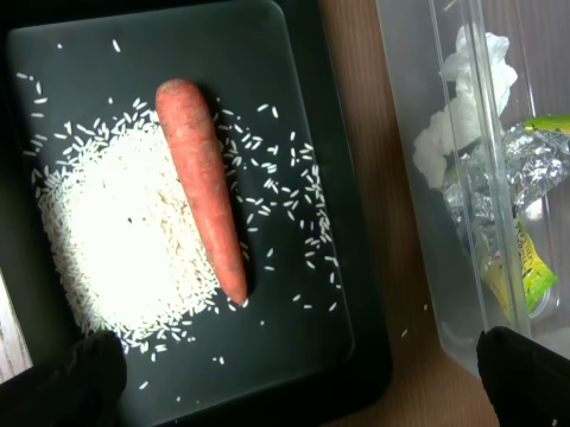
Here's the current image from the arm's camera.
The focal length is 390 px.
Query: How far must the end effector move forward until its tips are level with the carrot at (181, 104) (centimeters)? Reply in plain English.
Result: The carrot is 14.9 centimeters ahead.
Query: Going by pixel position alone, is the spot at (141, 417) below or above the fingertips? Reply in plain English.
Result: The spot at (141, 417) appears below the fingertips in the image.
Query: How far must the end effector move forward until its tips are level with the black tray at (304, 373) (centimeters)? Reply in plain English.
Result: The black tray is 12.0 centimeters ahead.
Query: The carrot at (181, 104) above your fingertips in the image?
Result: Yes.
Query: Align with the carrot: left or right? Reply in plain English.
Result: left
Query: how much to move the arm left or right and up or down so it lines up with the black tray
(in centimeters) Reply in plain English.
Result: 0.5 centimeters to the right and 14.4 centimeters down to line up with the black tray.
